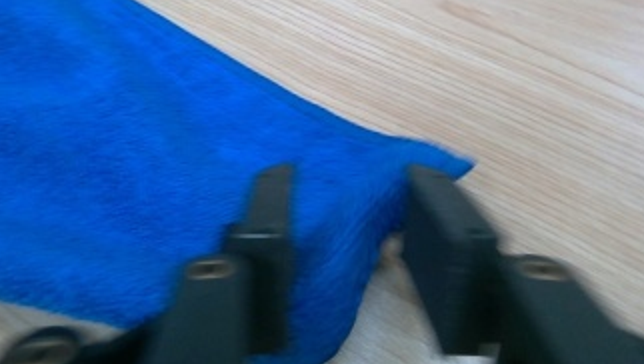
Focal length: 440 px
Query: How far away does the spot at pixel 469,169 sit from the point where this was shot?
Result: 13.4 cm
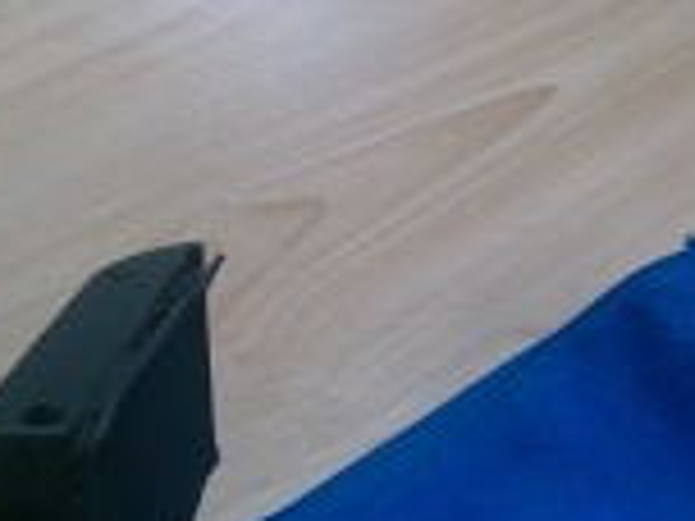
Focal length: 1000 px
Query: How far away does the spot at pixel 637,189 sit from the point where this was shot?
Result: 23.6 cm
